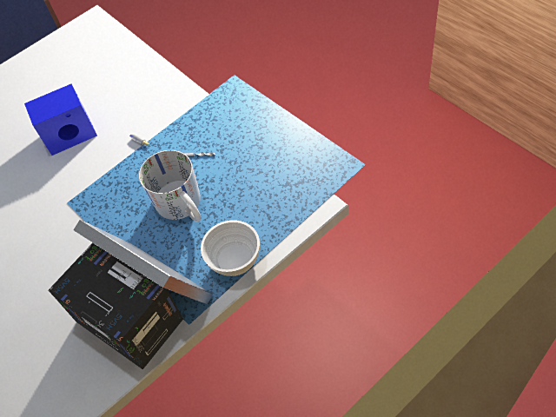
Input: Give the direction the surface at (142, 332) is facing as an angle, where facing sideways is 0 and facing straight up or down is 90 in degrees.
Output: 0 deg
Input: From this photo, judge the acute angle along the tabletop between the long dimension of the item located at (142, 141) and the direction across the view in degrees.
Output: 36 deg
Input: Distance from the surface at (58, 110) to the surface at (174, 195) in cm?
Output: 27.5 cm
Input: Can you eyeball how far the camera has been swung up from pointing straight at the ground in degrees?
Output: 34 deg
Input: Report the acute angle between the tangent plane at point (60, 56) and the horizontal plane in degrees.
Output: 0 deg
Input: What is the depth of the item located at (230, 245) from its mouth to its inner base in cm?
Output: 3.9 cm
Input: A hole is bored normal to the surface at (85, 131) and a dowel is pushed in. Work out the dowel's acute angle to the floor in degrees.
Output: 0 deg
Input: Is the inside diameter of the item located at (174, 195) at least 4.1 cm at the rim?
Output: yes
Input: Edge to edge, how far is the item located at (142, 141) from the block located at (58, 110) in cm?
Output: 6.3 cm
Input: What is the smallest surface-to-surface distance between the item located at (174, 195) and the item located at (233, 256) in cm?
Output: 2.8 cm
